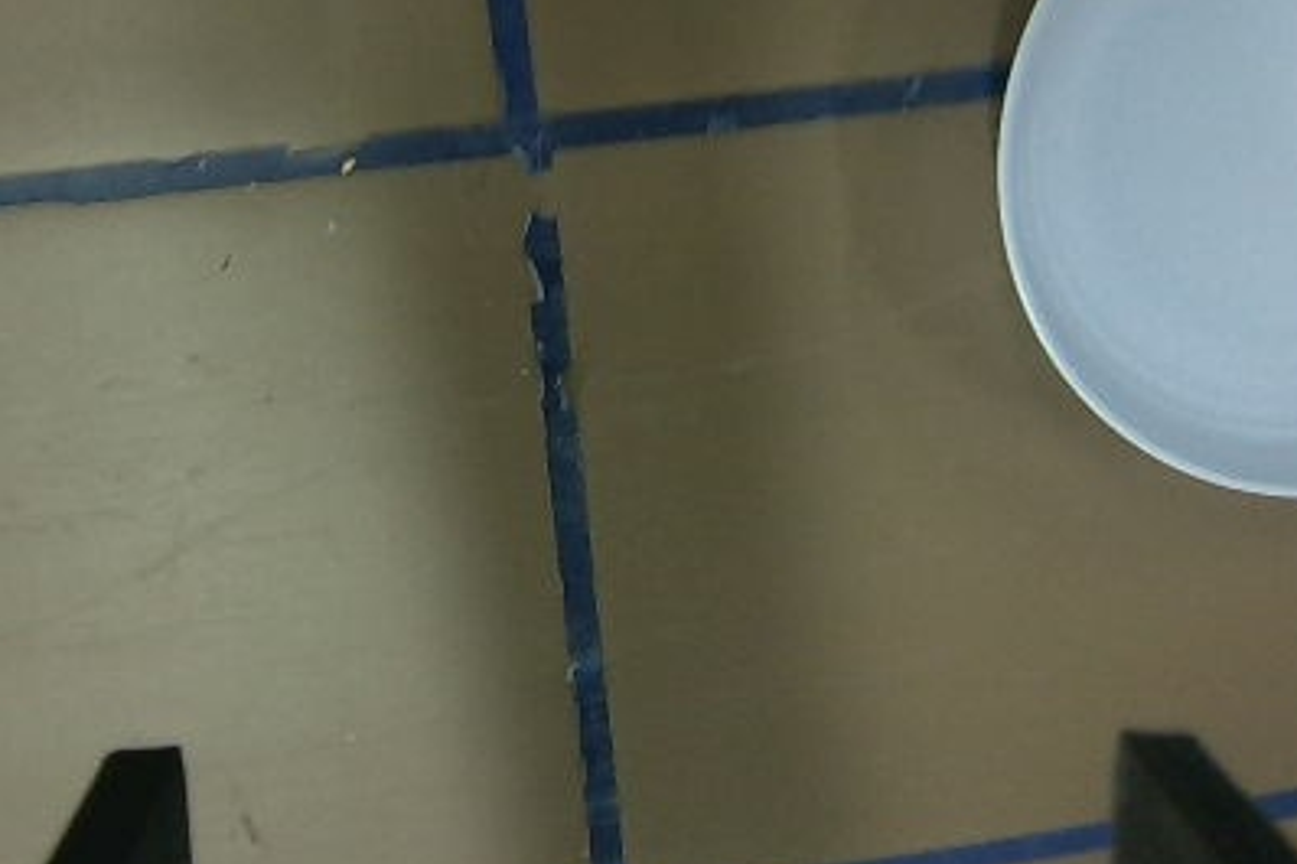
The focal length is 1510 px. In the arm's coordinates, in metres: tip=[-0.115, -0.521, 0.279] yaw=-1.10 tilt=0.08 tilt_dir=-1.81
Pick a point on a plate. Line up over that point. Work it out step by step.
Plate: pixel (1275, 148)
Going straight down, the gripper lands at: (517, 292)
Error right in the picture ≈ 0.213 m
Error up in the picture ≈ 0.033 m
Picture right, in the arm's axes = (cos(yaw), sin(yaw)) = (cos(-1.10), sin(-1.10)) = (0.454, -0.891)
Picture up, in the arm's axes = (-sin(yaw), cos(yaw)) = (0.891, 0.454)
Move = error right × picture right + error up × picture up = 0.213 × (0.454, -0.891) + 0.033 × (0.891, 0.454) = (0.126, -0.175) m
Target = tip + move = (-0.115, -0.521) + (0.126, -0.175) = (0.011, -0.696) m
Distance to move = √(0.126² + (-0.175)²) = 0.216 m
Lined up already (within 0.02 m)? 0.216 ≥ 0.02, so no
